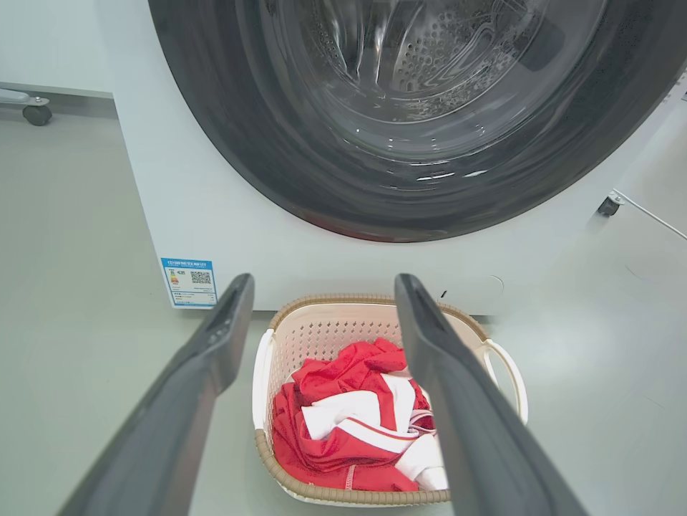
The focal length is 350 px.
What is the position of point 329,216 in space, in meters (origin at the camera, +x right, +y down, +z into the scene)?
(-0.017, -0.050, 0.420)

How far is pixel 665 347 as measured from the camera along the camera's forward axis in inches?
30.35

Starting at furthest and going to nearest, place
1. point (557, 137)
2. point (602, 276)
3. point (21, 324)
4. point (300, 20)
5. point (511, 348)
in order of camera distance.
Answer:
point (602, 276) → point (511, 348) → point (21, 324) → point (557, 137) → point (300, 20)

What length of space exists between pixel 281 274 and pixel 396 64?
310 mm

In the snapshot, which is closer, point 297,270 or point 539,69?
point 539,69

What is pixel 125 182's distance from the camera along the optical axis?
80.5 centimetres

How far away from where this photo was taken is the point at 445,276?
577 millimetres

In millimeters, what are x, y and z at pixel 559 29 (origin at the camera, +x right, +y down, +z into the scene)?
(219, -231, 364)

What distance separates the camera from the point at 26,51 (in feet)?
2.966

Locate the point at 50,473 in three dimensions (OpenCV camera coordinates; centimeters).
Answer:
(-36.2, 26.6, 38.3)

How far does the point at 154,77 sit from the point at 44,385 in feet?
1.504

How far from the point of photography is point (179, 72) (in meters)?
0.292

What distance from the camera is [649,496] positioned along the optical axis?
1.712 ft

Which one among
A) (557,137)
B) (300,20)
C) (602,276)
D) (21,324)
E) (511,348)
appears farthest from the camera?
(602,276)

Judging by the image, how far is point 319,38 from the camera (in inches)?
13.21

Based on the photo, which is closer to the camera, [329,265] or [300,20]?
[300,20]

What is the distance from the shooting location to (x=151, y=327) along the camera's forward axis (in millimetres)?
559

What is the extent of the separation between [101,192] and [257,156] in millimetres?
627

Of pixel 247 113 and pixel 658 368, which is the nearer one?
pixel 247 113

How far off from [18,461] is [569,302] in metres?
1.029

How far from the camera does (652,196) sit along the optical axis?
1312 mm

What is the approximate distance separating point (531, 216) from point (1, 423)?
2.532ft

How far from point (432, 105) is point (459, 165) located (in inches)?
2.98
